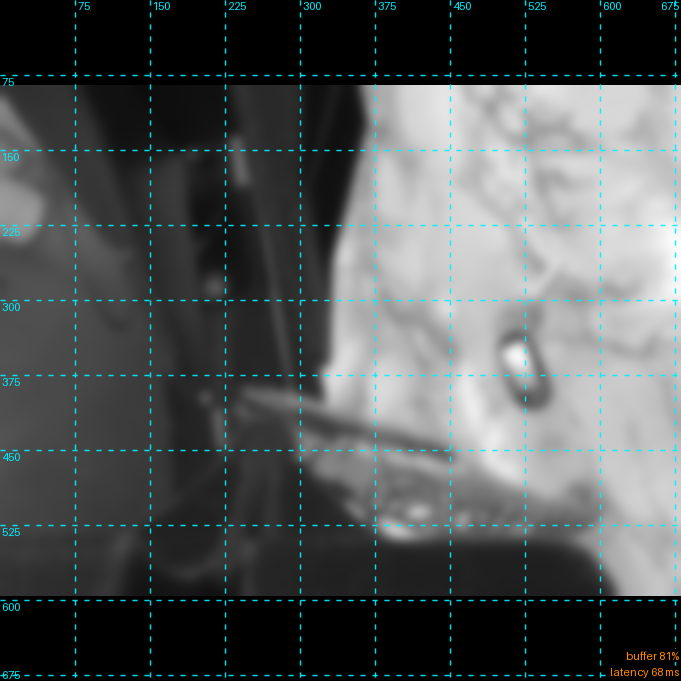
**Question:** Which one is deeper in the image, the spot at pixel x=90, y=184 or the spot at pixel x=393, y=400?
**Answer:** spot at pixel x=393, y=400

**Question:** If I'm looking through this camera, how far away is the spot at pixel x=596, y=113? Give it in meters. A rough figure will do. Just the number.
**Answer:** 0.40

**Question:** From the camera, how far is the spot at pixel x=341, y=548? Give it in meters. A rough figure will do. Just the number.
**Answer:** 0.03

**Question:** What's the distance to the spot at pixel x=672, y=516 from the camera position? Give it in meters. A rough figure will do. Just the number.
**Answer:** 0.31

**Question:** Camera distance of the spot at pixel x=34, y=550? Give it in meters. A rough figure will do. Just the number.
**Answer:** 0.03

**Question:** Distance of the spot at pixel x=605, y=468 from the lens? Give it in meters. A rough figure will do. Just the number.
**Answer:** 0.34

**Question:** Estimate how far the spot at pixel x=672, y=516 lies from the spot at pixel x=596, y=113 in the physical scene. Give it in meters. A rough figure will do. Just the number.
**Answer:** 0.25

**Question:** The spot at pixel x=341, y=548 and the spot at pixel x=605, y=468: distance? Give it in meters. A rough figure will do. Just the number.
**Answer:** 0.34

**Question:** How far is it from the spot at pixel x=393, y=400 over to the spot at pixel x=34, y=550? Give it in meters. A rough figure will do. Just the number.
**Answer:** 0.39

